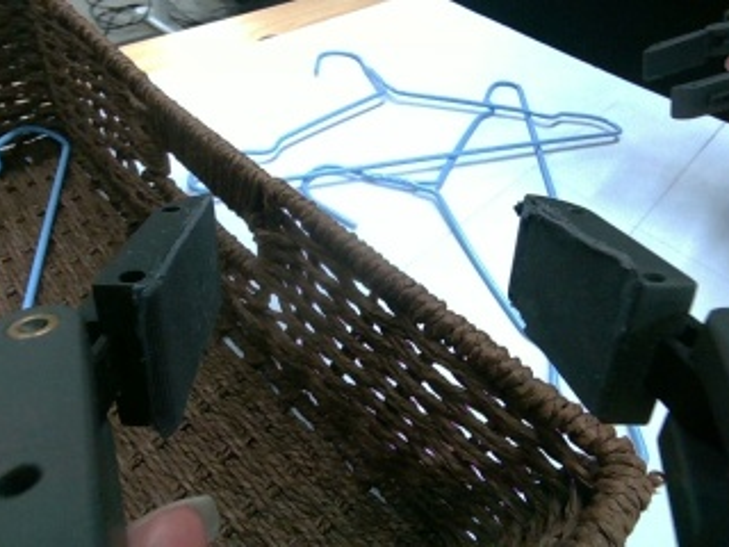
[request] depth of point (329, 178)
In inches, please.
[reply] I'd estimate 14.6 inches.
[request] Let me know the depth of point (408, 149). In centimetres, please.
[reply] The depth is 41.5 centimetres.
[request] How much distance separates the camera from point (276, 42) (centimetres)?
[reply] 50.7 centimetres or so.
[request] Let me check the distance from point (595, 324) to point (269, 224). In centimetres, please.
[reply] Best guess: 13.3 centimetres.
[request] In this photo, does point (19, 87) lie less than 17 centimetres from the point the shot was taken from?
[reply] no
